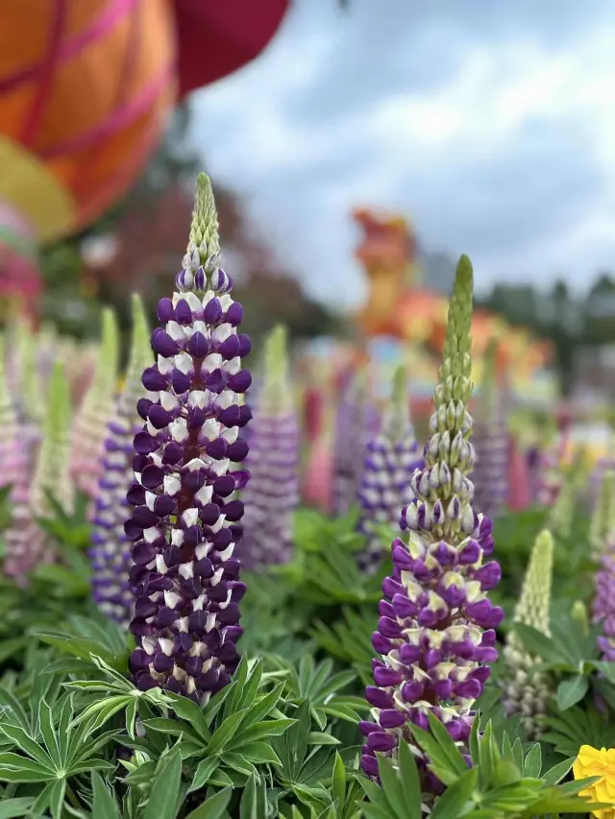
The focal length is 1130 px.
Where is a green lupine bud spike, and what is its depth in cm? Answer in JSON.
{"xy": [516, 655], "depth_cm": 81.9}
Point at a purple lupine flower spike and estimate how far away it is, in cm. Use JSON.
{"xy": [437, 575], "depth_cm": 63.9}
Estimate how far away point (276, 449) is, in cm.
110.1
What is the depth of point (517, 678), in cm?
82.1
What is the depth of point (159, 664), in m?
0.685
